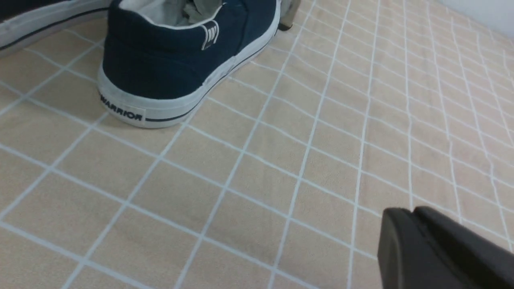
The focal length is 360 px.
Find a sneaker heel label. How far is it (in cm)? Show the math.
Position in the image: (129, 111)
Opposite edges: (102, 102), (145, 117)
Size in the image = sqrt((145 - 102)**2 + (117 - 102)**2) = 46 px
Real size ~ 3.0 cm
Depth = focal length * real size / size in the image = 360 * 3.0 / 46 = 23.5 cm
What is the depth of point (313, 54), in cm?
40.8
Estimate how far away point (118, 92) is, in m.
0.23
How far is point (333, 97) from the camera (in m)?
0.36
